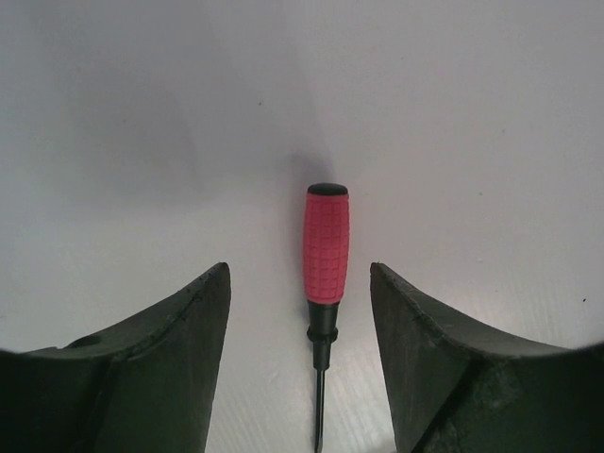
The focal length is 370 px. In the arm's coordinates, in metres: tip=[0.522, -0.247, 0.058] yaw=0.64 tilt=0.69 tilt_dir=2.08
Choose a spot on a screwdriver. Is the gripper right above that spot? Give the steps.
Screwdriver: pixel (326, 216)
Going straight down, the gripper lands at: (292, 250)
Error right in the picture ≈ 0.013 m
Error up in the picture ≈ 0.021 m
Picture right, in the arm's axes = (cos(yaw), sin(yaw)) = (cos(0.64), sin(0.64)) = (0.802, 0.597)
Picture up, in the arm's axes = (-sin(yaw), cos(yaw)) = (-0.597, 0.802)
Move = error right × picture right + error up × picture up = 0.013 × (0.802, 0.597) + 0.021 × (-0.597, 0.802) = (-0.002, 0.025) m
Target = tip + move = (0.522, -0.247) + (-0.002, 0.025) = (0.520, -0.222) m
Distance to move = √((-0.002)² + 0.025²) = 0.025 m
Lined up (within 0.02 m)? 0.025 ≥ 0.02, so no
